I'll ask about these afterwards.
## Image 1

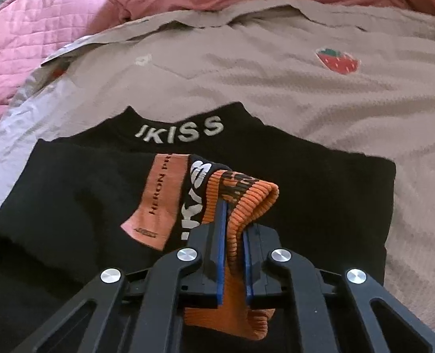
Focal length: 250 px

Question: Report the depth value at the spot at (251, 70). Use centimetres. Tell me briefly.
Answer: The camera depth at the spot at (251, 70) is 28.0 centimetres.

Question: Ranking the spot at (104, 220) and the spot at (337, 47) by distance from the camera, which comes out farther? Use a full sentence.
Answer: As for the spot at (104, 220) and the spot at (337, 47), the farther away is the spot at (337, 47).

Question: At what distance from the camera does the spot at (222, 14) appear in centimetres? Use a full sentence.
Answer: The distance between the camera and the spot at (222, 14) comes out to 38.5 centimetres.

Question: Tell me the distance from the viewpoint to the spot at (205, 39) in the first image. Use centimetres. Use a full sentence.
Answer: Seen from the camera, the spot at (205, 39) in the first image lies at a depth of 36.5 centimetres.

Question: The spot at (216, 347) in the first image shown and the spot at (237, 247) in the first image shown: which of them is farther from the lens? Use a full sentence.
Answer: Of the pair the spot at (216, 347) in the first image shown and the spot at (237, 247) in the first image shown, the one farther out is the spot at (216, 347) in the first image shown.

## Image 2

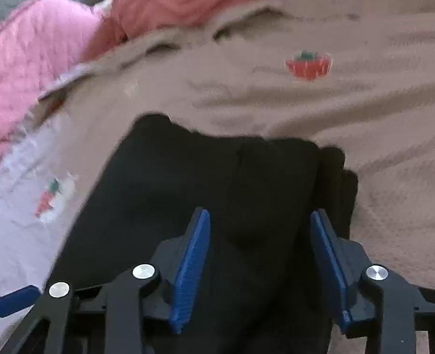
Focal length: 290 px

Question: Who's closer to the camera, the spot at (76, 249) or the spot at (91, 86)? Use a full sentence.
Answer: Checking the spot at (76, 249) against the spot at (91, 86), the one with less depth is the spot at (76, 249).

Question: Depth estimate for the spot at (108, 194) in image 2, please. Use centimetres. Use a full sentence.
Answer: Measured from the camera, the spot at (108, 194) in image 2 is 22.8 centimetres away.

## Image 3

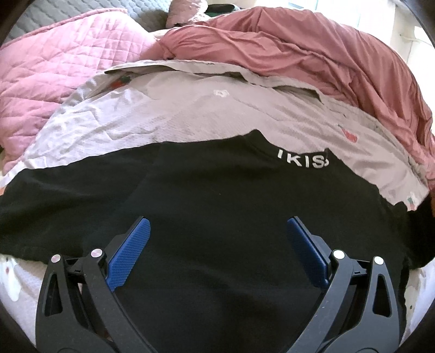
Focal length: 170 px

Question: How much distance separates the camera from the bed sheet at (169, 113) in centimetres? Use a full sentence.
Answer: The bed sheet at (169, 113) lies at roughly 25.7 centimetres from the camera.

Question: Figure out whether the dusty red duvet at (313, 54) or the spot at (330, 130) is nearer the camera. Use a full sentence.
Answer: Measured from the camera, the closer of the spot at (330, 130) and the dusty red duvet at (313, 54) is the spot at (330, 130).

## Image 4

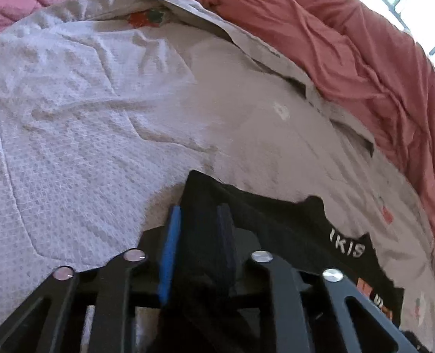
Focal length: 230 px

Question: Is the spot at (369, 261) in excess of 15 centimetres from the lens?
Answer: Yes

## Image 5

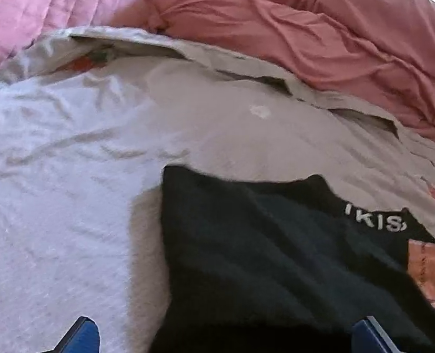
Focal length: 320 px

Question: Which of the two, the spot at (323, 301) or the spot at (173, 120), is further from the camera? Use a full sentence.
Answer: Looking at the spot at (323, 301) and the spot at (173, 120), the one further back is the spot at (173, 120).

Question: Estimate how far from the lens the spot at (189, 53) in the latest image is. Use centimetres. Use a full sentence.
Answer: From where the picture was taken, the spot at (189, 53) in the latest image is about 47.0 centimetres away.

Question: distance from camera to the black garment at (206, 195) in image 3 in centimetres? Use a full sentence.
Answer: The distance between the camera and the black garment at (206, 195) in image 3 comes out to 16.3 centimetres.

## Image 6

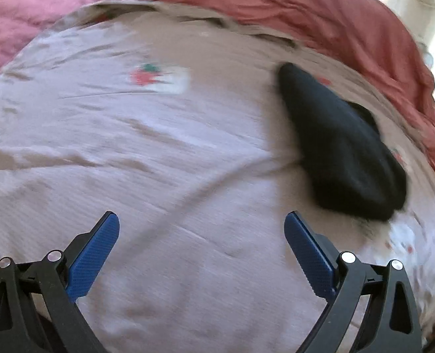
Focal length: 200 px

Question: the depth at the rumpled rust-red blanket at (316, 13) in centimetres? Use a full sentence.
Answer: Seen from the camera, the rumpled rust-red blanket at (316, 13) lies at a depth of 43.7 centimetres.

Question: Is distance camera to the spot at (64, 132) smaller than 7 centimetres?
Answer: No

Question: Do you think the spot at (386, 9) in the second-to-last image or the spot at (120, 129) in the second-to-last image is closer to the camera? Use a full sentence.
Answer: Of the spot at (386, 9) in the second-to-last image and the spot at (120, 129) in the second-to-last image, the one in front from the camera's view is the spot at (120, 129) in the second-to-last image.

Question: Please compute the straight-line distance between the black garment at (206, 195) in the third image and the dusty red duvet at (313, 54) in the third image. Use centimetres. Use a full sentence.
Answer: The distance separating the black garment at (206, 195) in the third image and the dusty red duvet at (313, 54) in the third image is roughly 53.7 centimetres.

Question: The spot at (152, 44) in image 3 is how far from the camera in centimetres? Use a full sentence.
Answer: Along the camera's viewing axis, the spot at (152, 44) in image 3 is 44.0 centimetres out.

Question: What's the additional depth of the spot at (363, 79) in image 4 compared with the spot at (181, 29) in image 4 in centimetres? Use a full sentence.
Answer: Measured from the camera, the spot at (363, 79) in image 4 sits behind the spot at (181, 29) in image 4 by 13.7 centimetres.

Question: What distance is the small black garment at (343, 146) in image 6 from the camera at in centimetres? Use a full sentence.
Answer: Seen from the camera, the small black garment at (343, 146) in image 6 lies at a depth of 17.6 centimetres.

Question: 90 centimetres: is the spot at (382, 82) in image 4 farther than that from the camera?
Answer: No

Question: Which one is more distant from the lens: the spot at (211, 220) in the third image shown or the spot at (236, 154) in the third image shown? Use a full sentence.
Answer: Looking at the spot at (211, 220) in the third image shown and the spot at (236, 154) in the third image shown, the one further back is the spot at (236, 154) in the third image shown.

